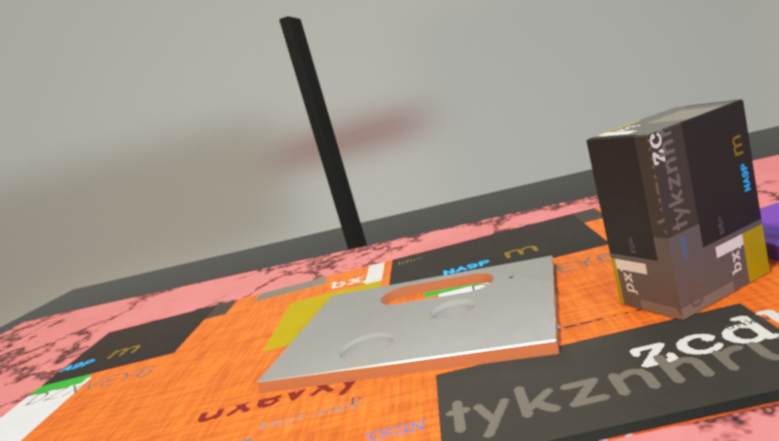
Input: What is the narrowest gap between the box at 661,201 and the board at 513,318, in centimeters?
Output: 4cm
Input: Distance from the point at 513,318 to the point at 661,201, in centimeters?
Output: 11cm
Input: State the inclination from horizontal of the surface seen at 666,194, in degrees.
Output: 90°
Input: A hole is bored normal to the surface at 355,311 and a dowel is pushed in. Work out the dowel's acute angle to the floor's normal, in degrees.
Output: 0°
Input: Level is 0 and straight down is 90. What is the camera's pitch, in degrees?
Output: 11°
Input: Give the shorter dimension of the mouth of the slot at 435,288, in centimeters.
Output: 4cm
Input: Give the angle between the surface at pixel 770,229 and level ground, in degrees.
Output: 0°
